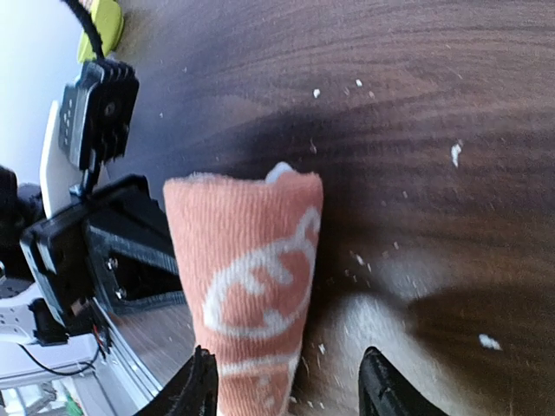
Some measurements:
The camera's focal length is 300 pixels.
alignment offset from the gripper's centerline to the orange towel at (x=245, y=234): Left 0.5 inches, up 1.7 inches.
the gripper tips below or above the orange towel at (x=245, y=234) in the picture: Below.
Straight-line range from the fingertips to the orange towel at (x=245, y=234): 1.9 inches.
